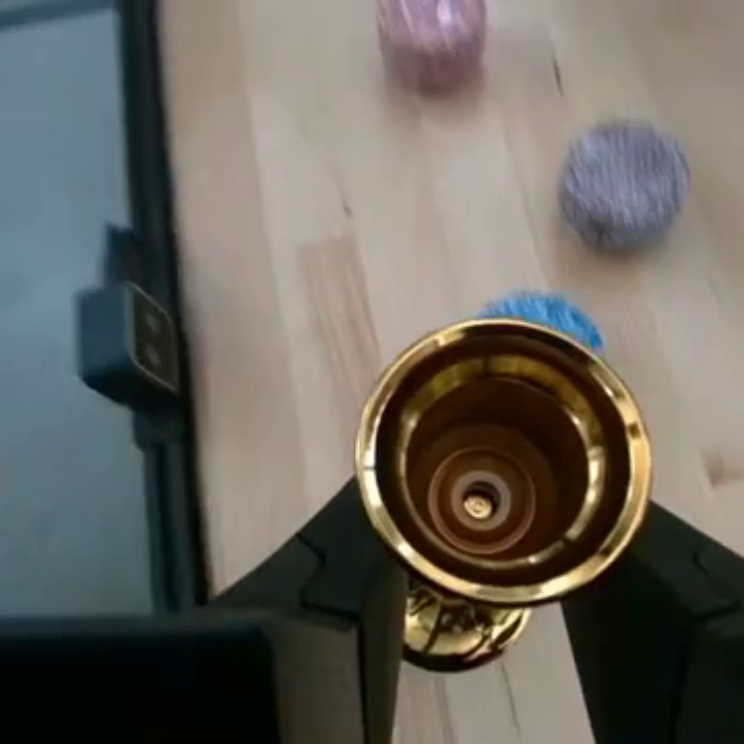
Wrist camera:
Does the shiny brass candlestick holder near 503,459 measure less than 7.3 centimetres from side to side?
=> Yes
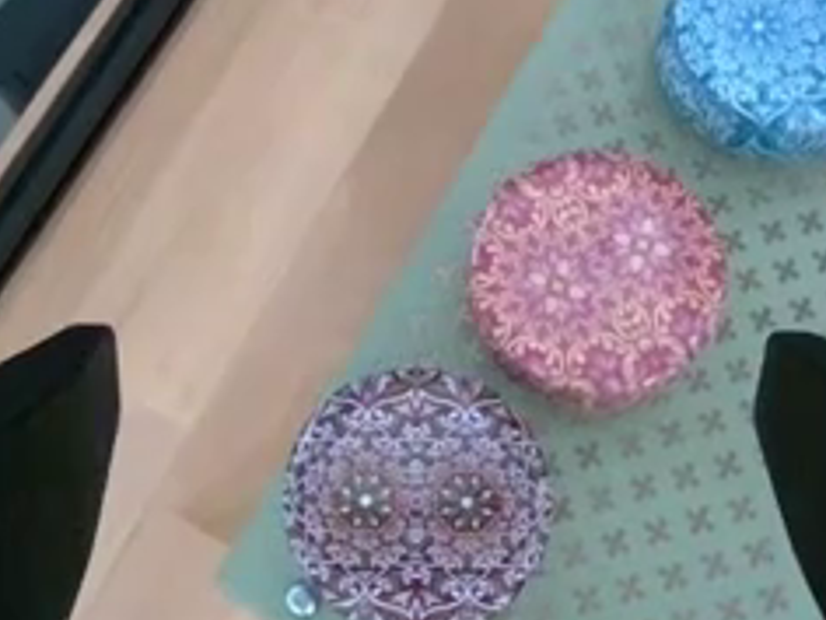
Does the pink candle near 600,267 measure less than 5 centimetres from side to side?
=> No
